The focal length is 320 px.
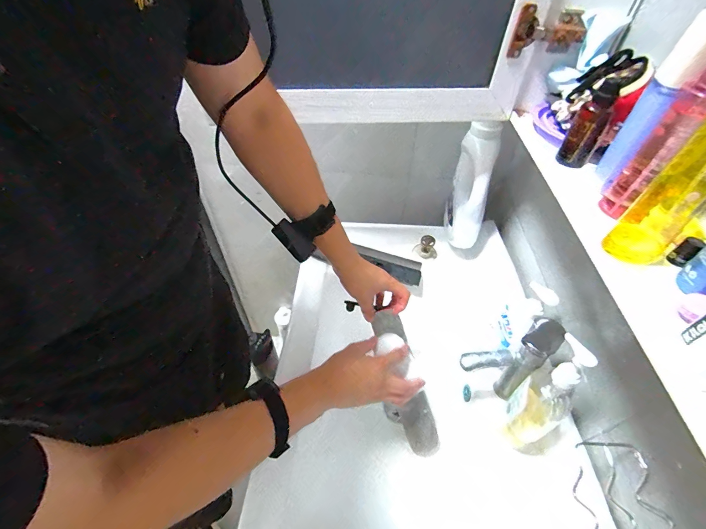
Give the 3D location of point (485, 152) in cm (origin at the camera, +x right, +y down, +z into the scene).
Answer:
(26.1, -22.2, 63.4)

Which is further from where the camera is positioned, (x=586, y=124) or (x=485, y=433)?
(x=485, y=433)

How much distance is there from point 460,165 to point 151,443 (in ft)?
2.305

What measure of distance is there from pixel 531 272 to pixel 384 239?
0.337 metres

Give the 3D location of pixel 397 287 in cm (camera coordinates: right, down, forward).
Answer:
(8.0, 4.1, 57.6)

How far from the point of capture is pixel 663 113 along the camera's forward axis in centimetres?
29.2

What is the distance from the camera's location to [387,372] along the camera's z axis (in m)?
0.481

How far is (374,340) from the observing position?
1.824ft

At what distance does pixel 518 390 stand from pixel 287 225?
0.424m

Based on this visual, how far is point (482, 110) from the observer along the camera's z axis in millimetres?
514

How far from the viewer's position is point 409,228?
81.5 centimetres

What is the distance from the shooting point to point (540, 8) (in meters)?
0.419

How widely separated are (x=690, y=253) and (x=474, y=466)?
18.30 inches

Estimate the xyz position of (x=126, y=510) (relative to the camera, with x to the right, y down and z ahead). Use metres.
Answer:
(-0.183, 0.199, 0.260)

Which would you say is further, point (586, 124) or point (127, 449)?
point (586, 124)

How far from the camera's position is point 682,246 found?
28.5 cm

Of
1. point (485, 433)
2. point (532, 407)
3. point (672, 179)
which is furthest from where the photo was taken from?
point (485, 433)

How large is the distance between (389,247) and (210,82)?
0.544 metres

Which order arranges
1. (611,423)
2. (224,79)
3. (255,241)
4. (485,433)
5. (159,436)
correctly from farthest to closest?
1. (255,241)
2. (485,433)
3. (611,423)
4. (224,79)
5. (159,436)

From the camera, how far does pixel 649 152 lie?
317 mm

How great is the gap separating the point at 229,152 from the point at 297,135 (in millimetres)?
516

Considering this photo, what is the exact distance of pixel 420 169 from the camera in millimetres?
793

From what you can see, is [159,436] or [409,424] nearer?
[159,436]
